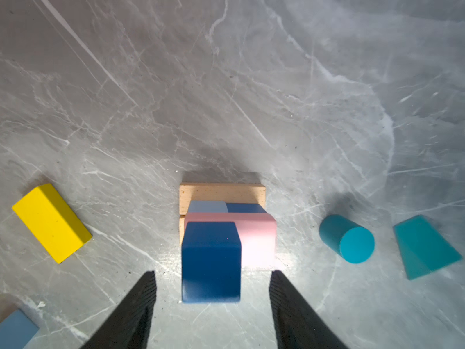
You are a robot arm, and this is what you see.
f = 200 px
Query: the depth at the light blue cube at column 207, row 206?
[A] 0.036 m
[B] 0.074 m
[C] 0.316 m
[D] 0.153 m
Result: D
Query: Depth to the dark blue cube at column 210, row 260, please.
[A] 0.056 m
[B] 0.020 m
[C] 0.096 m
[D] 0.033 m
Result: C
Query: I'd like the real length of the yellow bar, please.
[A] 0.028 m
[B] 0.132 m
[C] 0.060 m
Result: C
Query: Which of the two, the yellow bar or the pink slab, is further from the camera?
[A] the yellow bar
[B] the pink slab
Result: A
